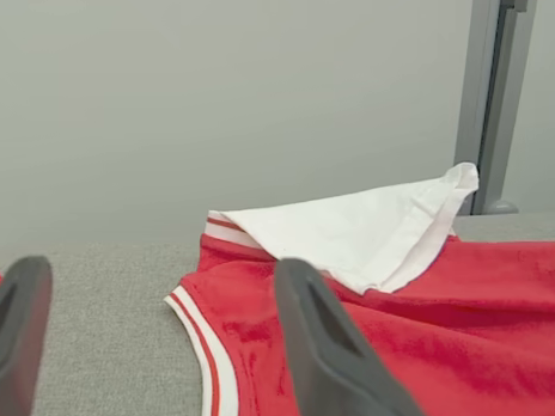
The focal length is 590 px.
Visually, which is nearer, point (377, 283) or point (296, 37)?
point (377, 283)

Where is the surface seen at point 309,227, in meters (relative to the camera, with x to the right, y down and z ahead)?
(0.019, 0.013, 0.383)

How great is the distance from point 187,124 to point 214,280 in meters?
0.39

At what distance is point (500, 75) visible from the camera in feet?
2.42

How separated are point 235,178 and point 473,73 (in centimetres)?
30.2

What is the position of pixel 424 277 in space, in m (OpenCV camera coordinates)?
(0.084, 0.042, 0.356)

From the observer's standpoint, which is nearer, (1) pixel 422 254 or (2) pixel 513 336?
(2) pixel 513 336

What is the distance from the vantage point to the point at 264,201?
759mm

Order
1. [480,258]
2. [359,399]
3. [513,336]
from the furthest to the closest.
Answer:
[480,258] → [513,336] → [359,399]

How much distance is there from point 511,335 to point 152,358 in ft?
0.61

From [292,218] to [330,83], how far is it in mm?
358

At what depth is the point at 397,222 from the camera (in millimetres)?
380

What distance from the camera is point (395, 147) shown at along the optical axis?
0.75 m

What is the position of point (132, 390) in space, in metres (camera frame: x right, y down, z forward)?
(-0.073, 0.093, 0.283)

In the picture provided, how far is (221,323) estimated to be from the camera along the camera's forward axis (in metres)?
0.33

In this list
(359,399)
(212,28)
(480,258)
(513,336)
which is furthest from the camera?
(212,28)

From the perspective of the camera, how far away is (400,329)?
30.3 cm

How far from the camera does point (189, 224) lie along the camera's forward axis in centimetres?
76.3

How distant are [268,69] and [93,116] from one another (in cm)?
21.9

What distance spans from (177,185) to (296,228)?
15.42 inches

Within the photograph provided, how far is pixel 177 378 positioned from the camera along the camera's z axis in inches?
11.50

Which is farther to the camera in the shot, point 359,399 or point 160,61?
point 160,61

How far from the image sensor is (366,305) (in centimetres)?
32.8
